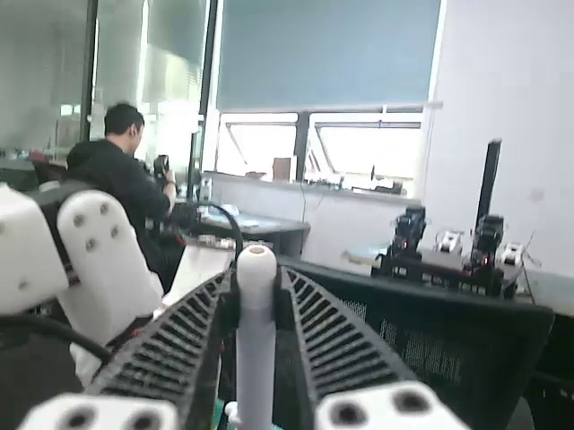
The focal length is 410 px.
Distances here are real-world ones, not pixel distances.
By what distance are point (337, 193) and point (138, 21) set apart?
1.995m

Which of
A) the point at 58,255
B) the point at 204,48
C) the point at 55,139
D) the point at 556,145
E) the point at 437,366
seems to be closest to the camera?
the point at 58,255

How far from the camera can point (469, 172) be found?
215.0 centimetres

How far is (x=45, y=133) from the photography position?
273.2 cm

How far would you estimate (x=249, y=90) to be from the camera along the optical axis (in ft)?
9.894

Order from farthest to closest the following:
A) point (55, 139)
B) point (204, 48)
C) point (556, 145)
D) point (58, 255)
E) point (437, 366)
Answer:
point (204, 48) > point (55, 139) > point (556, 145) > point (437, 366) > point (58, 255)

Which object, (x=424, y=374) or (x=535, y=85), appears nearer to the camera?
(x=424, y=374)

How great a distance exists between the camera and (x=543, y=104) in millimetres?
1970

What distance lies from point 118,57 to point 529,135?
8.852 ft

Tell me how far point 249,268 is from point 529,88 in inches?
91.57

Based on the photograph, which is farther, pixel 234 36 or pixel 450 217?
pixel 234 36

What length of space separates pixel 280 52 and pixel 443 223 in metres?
1.611

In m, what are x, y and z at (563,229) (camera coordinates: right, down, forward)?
(1.316, 0.094, 1.908)

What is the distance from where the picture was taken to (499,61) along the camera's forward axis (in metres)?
2.081

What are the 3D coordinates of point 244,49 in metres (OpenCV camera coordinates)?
(-0.283, -1.201, 3.056)

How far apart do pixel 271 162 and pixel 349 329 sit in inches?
109.71

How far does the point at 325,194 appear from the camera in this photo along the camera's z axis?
101.31 inches

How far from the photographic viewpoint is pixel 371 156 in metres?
2.460

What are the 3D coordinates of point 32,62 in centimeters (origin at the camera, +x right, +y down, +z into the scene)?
(-161.8, -95.8, 264.4)

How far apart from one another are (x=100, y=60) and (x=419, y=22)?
214.6cm

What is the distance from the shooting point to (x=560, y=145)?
6.326 feet

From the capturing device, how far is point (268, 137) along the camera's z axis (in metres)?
2.888

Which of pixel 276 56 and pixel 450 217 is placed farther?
pixel 276 56
